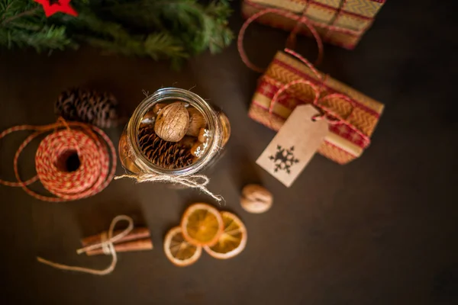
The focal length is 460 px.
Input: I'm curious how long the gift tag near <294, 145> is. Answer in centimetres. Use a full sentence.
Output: The overall length of the gift tag near <294, 145> works out to 8.8 centimetres.
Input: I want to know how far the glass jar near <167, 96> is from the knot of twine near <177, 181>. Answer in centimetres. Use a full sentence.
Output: The segment joining the glass jar near <167, 96> and the knot of twine near <177, 181> has a length of 8.2 centimetres.
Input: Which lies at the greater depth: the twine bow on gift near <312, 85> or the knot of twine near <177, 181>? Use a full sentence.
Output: Between the knot of twine near <177, 181> and the twine bow on gift near <312, 85>, the one that lies farther from the camera is the twine bow on gift.
